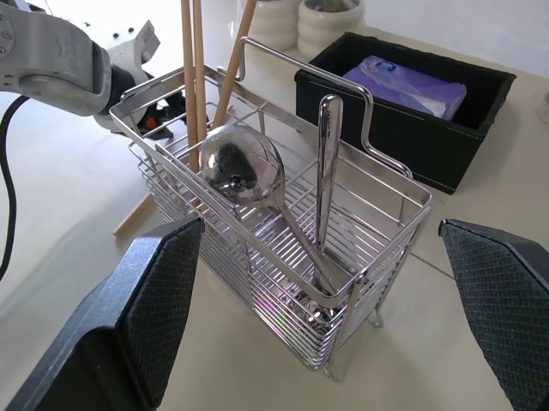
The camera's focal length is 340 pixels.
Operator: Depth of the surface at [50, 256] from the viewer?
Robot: Approximately 31.9 cm.
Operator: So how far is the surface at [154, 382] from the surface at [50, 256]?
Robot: 31.4 cm or so.
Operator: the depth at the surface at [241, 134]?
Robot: It's about 18.1 cm away.
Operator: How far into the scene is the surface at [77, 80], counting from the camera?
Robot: 25.5 cm or so.
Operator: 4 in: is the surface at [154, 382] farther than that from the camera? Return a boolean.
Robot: false
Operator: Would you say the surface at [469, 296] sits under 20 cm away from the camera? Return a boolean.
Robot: true
